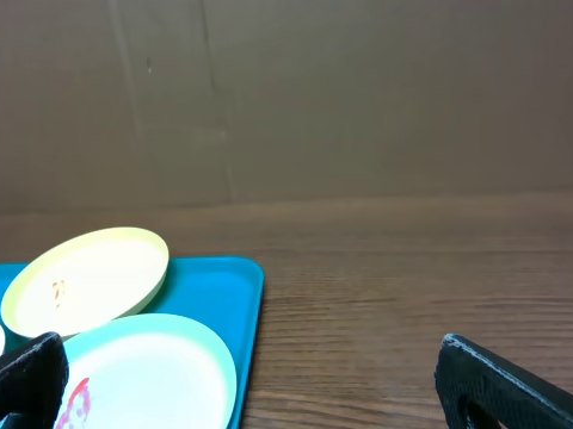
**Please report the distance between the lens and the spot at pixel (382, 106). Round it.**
0.56 m.

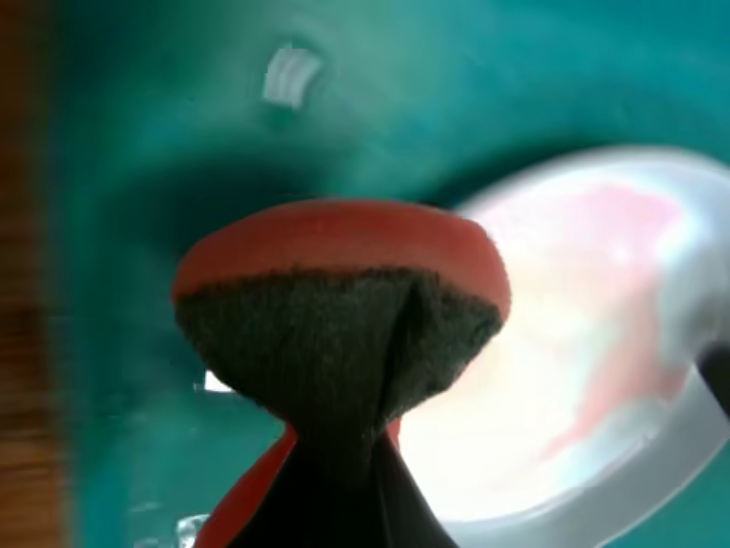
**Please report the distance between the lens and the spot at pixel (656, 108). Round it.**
0.16 m.

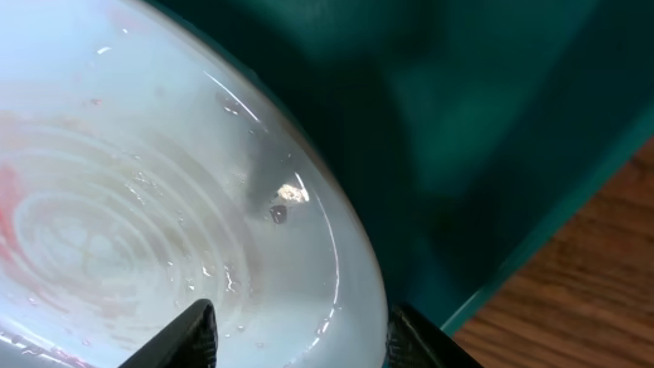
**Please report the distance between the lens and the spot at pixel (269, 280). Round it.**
0.12 m.

